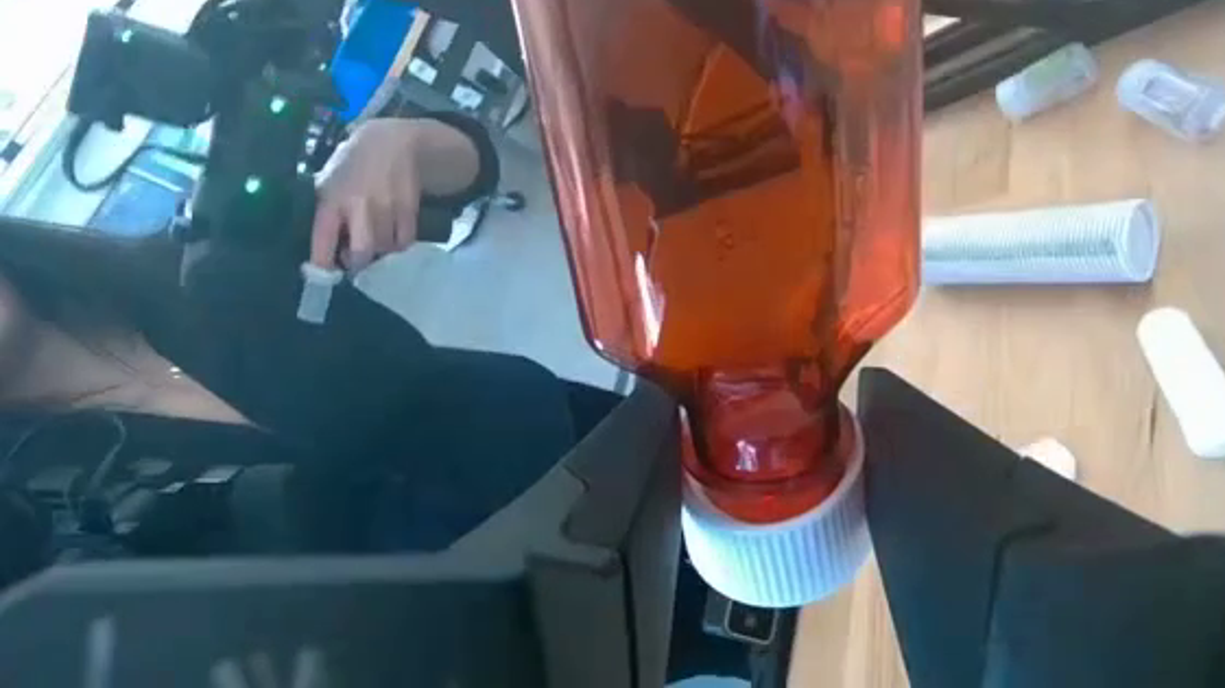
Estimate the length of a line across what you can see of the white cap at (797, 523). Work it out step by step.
Actual span ≈ 2.5 cm
Edges: (691, 554), (863, 505)
Apparent span = √((863 - 691)² + (554 - 505)²) = 179 px
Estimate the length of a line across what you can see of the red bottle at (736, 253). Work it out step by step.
Actual span ≈ 4.2 cm
Edges: (571, 253), (918, 253)
Apparent span = 918 - 571 = 347 px
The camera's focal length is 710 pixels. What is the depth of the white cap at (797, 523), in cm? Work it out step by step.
Distance from the camera = focal length × actual span / apparent span = 710 × 2.5 / 179 = 9.9 cm
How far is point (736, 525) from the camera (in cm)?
9.3
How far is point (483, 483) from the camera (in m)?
0.499
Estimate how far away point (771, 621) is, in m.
0.478
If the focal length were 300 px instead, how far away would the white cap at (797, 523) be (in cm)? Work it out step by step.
Distance from the camera = focal length × actual span / apparent span = 300 × 2.5 / 179 = 4.2 cm
